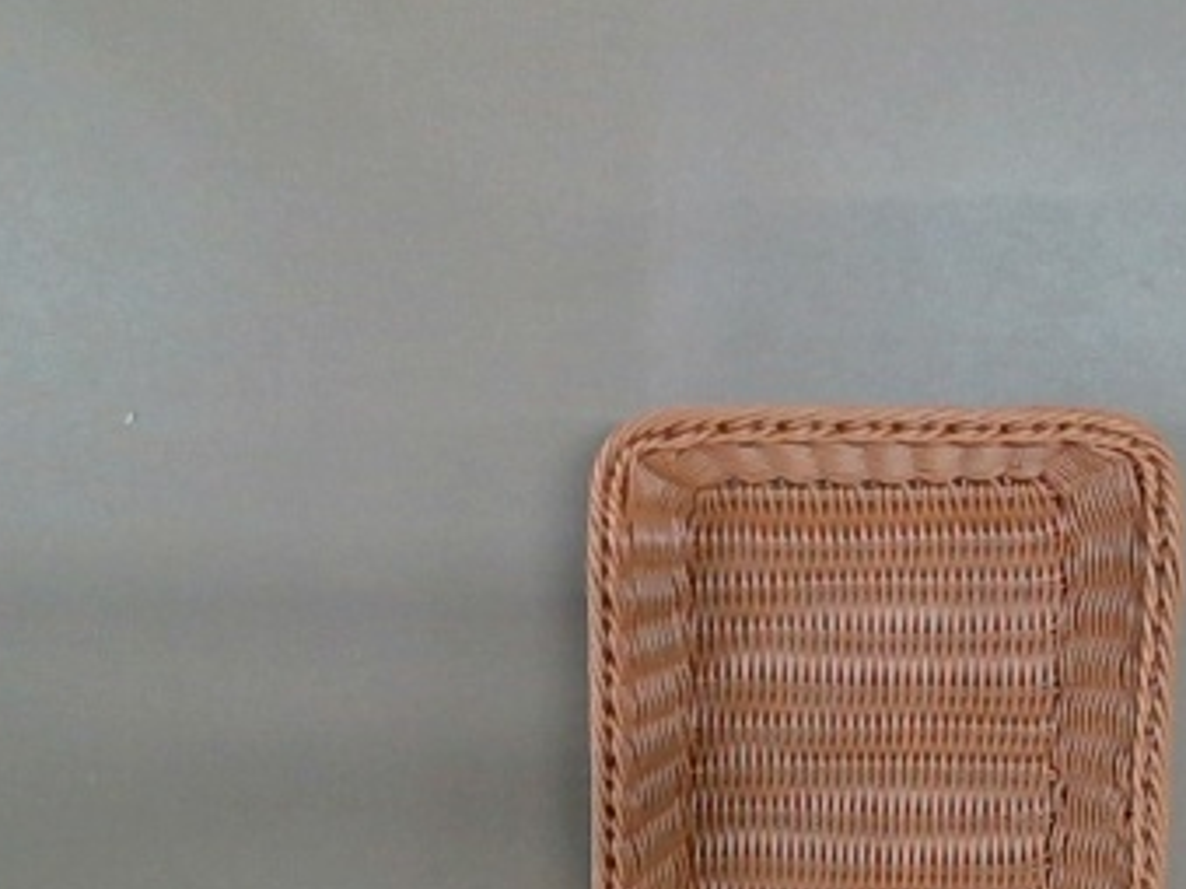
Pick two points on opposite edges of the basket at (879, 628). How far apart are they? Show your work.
True size ≈ 23.9 cm
Edge pixels: (596, 796), (1163, 796)
Size in the image = 1163 − 596 = 567 px
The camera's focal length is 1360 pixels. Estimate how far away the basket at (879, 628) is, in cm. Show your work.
Depth = focal length × true size / size in the image = 1360 × 23.9 / 567 = 57.3 cm
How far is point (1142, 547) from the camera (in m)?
0.55
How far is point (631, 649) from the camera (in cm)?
58.3
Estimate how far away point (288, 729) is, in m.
0.63
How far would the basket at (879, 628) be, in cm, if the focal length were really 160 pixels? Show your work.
Depth = focal length × true size / size in the image = 160 × 23.9 / 567 = 6.7 cm
